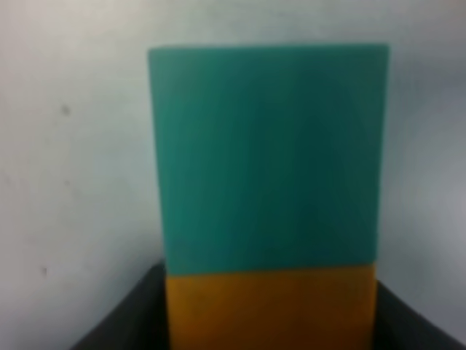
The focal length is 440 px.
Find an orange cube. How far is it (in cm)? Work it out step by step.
Position in the image: (270, 310)
Edges: (167, 319), (374, 306)
Size in the image = sqrt((374 - 167)^2 + (319 - 306)^2) = 207 px
Physical size: about 4.7 cm
Depth = focal length * physical size / size in the image = 440 * 4.7 / 207 = 10.0 cm
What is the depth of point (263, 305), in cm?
9.5
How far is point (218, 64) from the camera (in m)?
0.083
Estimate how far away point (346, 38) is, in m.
0.113
